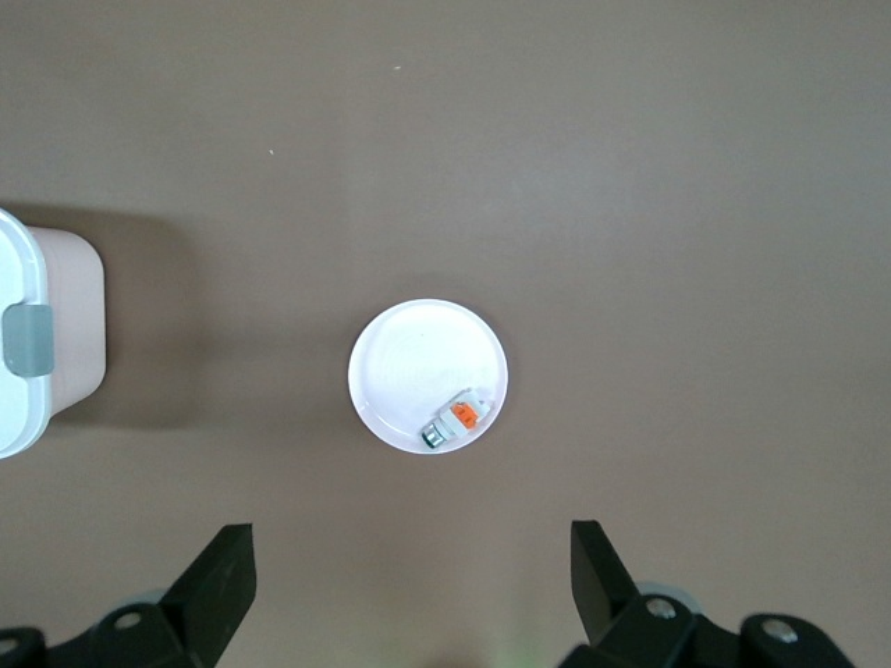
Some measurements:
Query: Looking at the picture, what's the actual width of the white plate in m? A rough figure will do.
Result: 0.18 metres
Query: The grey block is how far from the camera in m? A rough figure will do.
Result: The grey block sits about 0.63 metres away.
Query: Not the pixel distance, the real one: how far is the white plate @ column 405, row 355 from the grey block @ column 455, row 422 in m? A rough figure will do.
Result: The distance is about 0.10 metres.
